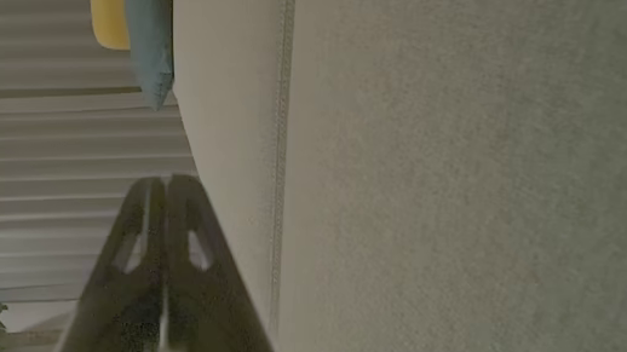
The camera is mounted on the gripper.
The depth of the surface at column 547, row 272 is 189 millimetres.
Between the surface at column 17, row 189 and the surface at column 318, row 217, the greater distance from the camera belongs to the surface at column 17, row 189.
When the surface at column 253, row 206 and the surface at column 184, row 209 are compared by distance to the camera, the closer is the surface at column 184, row 209.
